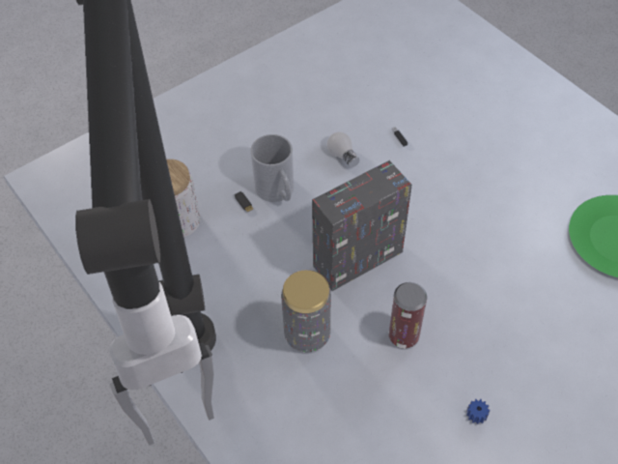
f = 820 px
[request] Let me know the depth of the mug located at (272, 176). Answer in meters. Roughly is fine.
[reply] Approximately 1.5 meters.
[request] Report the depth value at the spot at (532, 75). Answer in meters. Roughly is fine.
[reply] About 1.8 meters.
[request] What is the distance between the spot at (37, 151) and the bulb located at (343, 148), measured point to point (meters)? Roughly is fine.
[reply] Roughly 1.6 meters in a straight line.
